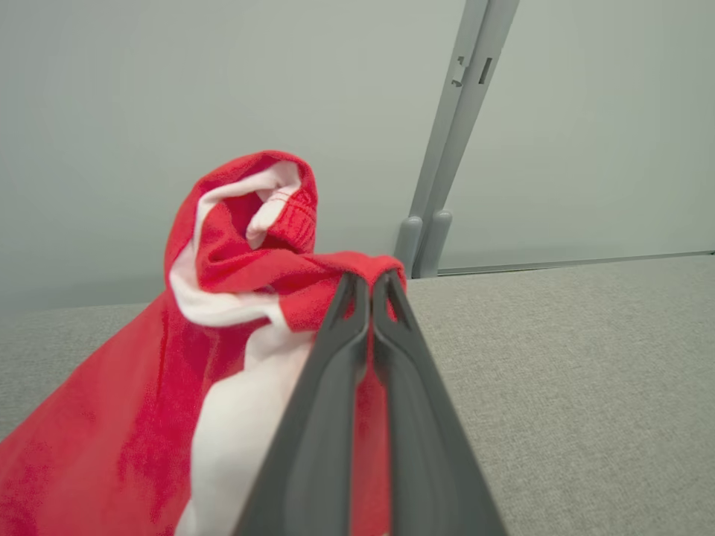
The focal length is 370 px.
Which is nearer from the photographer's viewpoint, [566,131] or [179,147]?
[179,147]

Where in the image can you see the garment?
(128, 424)

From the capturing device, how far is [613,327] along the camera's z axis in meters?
0.343

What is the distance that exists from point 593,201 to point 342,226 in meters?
0.457

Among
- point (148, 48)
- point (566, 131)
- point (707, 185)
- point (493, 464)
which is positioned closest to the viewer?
point (493, 464)

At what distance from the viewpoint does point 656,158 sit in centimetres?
59.8

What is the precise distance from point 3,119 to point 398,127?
45.2 cm

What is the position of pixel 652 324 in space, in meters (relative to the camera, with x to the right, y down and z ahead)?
(0.292, 0.056, 0.354)

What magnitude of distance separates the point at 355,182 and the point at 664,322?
1.293ft

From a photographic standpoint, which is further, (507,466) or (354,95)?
(354,95)

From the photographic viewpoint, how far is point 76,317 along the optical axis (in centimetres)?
28.2

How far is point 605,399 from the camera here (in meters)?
0.280

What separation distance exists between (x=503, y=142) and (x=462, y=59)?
152 mm

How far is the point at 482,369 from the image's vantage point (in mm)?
288

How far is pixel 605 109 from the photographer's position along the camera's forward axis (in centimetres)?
51.9

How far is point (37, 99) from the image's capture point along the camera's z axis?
365 mm

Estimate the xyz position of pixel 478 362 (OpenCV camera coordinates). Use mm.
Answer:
(97, 75, 293)

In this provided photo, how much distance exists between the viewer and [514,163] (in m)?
0.561
